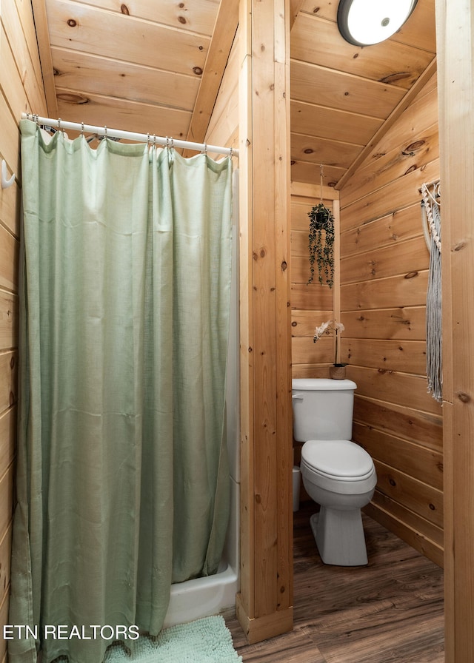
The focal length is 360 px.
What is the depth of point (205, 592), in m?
1.416
